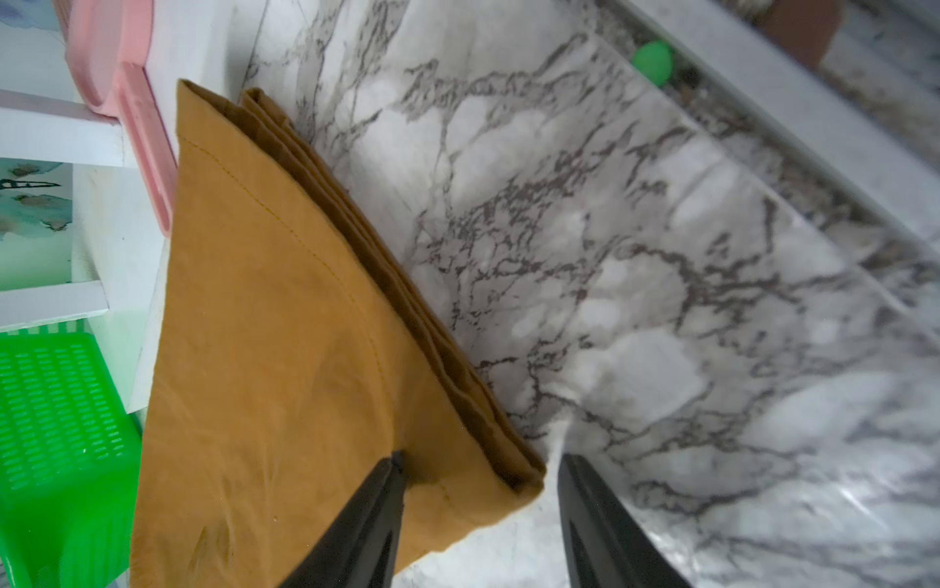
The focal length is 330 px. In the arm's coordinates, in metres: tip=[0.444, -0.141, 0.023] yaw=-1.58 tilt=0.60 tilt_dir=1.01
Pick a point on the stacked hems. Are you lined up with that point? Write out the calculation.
Stacked hems: at (508, 459)
Spot straight below the gripper: (507, 456)
Gap right in the picture: about 0.005 m
Gap up in the picture: about 0.008 m
Picture right, in the arm's axes = (cos(yaw), sin(yaw)) = (cos(-1.58), sin(-1.58)) = (-0.009, -1.000)
Picture up, in the arm's axes = (-sin(yaw), cos(yaw)) = (1.000, -0.009)
Move = gap right * picture right + gap up * picture up = 0.005 * (-0.009, -1.000) + 0.008 * (1.000, -0.009) = (0.008, -0.005) m
New position = tip + move = (0.444, -0.141) + (0.008, -0.005) = (0.452, -0.146) m
Length of the move = sqrt(0.008^2 + (-0.005)^2) = 0.009 m
Lined up (within 0.02 m)? 0.009 < 0.02, so yes
